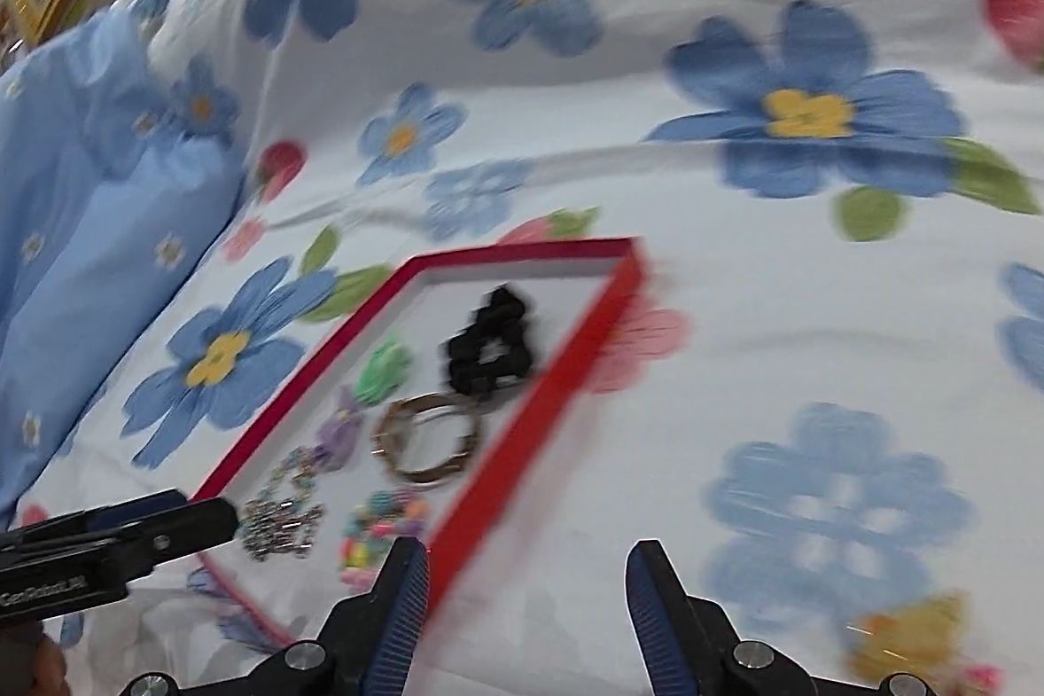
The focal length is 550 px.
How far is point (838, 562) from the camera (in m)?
0.174
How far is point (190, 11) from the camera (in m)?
0.545
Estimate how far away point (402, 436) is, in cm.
30.3
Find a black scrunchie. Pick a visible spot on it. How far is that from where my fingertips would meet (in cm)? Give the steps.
Where the fingertips would meet: at (526, 561), depth ≈ 12.9 cm
Black scrunchie: at (478, 368), depth ≈ 30.2 cm
Ahead = object depth − fingertip depth = 30.2 − 12.9 = 17.3 cm
Right of the fingertips ≈ -2.6 cm
Down from the fingertips ≈ -6.0 cm
Distance = √(ahead² + right² + down²) = √(17.3² + (-2.6)² + (-6.0)²) = 18.5 cm
